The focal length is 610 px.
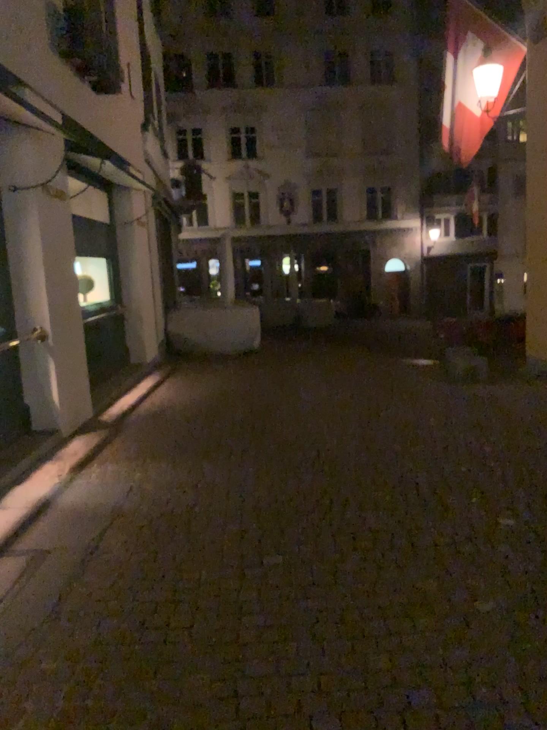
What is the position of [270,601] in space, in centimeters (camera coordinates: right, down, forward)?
(-1, 111, 279)

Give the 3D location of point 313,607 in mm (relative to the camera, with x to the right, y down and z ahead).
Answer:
(183, 1113, 2723)

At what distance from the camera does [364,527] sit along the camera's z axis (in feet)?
11.6

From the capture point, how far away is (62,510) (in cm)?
384

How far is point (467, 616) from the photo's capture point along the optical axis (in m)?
2.60

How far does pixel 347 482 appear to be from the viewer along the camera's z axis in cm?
428

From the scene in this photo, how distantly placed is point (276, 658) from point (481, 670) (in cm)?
77

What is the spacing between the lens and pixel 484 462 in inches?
180

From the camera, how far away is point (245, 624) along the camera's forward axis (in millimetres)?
2609

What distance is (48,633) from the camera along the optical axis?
2537 millimetres

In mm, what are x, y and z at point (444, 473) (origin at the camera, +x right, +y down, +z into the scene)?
(1226, 828, 4359)

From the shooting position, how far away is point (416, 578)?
2.92 metres

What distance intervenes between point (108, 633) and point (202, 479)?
1.93 m

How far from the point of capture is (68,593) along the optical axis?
9.33ft

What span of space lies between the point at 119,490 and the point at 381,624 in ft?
7.31

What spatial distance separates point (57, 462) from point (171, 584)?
2250 millimetres
